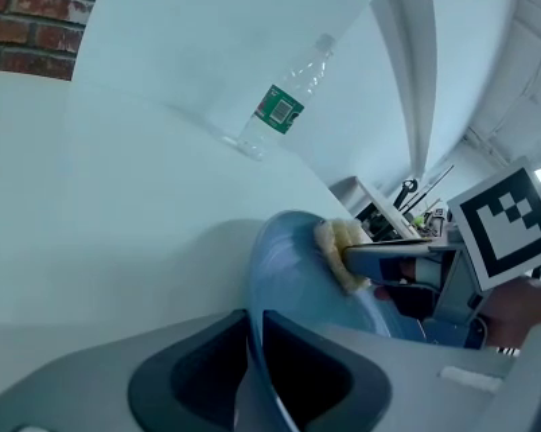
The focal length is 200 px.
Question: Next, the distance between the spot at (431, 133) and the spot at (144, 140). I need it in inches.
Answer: 84.0 inches

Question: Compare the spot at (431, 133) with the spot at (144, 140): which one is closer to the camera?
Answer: the spot at (144, 140)

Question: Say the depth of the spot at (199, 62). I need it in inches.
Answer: 10.4 inches

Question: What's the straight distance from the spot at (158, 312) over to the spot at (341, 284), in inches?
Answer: 7.4 inches

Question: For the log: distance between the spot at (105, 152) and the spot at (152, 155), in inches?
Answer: 1.9 inches

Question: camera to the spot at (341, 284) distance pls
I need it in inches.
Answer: 8.5 inches

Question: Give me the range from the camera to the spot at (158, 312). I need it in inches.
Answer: 3.8 inches

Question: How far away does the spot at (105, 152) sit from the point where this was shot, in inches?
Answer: 5.7 inches

